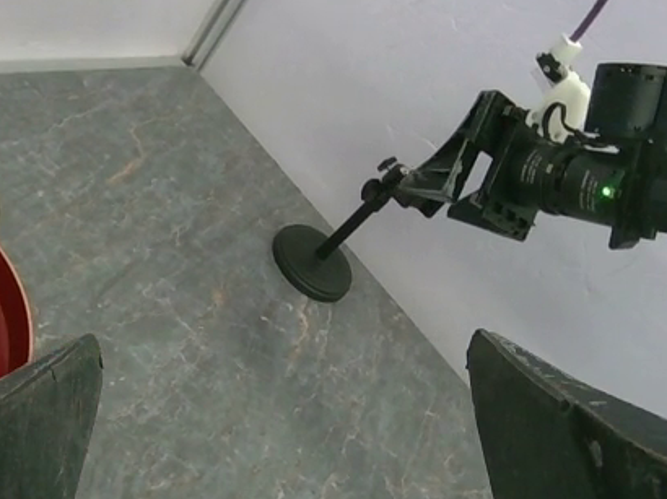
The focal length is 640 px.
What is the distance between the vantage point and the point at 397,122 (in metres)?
0.844

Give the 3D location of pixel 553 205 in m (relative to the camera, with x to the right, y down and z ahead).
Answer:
(0.181, -0.036, 0.539)

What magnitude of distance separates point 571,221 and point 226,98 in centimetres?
51.1

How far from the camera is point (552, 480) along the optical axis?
0.337 feet

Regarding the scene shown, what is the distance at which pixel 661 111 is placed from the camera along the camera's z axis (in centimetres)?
49.0

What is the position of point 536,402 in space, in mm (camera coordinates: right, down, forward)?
(34, 26, 109)

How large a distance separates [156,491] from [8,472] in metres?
0.420

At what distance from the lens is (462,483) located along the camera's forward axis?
71.5 centimetres

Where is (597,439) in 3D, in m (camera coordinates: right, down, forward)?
(0.036, 0.026, 0.089)

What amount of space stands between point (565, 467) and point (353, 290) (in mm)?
723

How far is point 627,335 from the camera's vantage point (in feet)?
2.534

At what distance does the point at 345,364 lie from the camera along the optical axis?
2.347ft

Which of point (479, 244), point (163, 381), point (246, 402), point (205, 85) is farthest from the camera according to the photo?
point (205, 85)

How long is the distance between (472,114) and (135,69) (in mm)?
481

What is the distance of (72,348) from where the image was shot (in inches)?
5.03

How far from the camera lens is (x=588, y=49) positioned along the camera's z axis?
72.3 centimetres

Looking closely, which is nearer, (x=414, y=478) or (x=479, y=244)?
(x=414, y=478)

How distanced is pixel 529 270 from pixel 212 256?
1.290 feet

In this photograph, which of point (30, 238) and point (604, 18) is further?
point (604, 18)

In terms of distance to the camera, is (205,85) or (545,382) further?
(205,85)

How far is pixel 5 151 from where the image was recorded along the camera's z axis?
597 mm

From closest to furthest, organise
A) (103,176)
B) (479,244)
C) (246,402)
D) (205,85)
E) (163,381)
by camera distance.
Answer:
(163,381)
(246,402)
(103,176)
(479,244)
(205,85)

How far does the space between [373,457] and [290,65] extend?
0.540m
